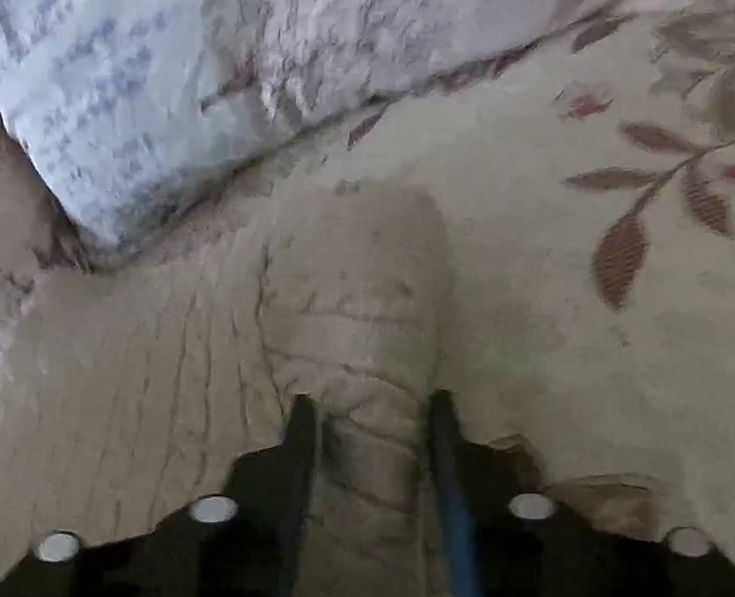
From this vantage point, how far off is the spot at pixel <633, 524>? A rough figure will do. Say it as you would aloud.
Twelve centimetres.
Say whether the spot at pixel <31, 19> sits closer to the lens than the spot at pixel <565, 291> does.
No.
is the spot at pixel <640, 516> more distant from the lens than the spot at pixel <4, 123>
No.
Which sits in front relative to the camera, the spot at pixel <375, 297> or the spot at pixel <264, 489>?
The spot at pixel <264, 489>.
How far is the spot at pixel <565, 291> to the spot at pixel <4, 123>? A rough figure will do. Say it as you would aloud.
Thirty-three centimetres.
